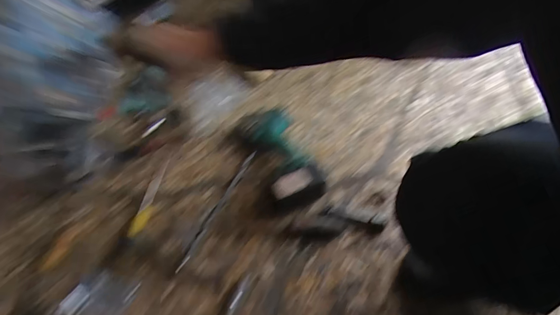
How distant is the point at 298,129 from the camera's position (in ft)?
2.560

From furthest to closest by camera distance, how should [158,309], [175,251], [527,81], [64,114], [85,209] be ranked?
[527,81]
[85,209]
[175,251]
[158,309]
[64,114]

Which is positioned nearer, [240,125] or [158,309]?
[158,309]

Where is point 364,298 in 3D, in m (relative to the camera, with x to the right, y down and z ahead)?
(0.152, 0.253, 0.548)

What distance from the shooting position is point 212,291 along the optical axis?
0.565 meters

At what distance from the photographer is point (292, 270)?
0.584m

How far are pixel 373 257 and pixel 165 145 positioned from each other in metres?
0.543

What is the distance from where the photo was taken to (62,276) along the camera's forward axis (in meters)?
0.589

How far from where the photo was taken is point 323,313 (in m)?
0.538

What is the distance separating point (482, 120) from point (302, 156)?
18.60 inches

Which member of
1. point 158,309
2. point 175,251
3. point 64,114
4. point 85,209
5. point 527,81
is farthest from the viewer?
point 527,81

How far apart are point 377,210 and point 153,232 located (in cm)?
46.1

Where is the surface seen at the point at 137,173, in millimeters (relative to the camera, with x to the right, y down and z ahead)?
(-332, 36, 713)

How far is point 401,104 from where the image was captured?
0.811 m

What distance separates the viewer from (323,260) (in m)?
0.588

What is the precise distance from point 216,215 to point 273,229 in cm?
12.2

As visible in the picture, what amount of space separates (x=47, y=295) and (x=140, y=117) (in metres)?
0.424

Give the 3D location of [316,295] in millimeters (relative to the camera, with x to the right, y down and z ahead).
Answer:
(66, 251, 556)

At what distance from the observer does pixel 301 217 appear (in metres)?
0.629

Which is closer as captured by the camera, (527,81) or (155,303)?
(155,303)

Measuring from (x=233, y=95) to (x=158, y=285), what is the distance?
18.48 inches

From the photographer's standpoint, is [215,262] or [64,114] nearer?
[64,114]

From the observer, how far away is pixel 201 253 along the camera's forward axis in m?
0.599
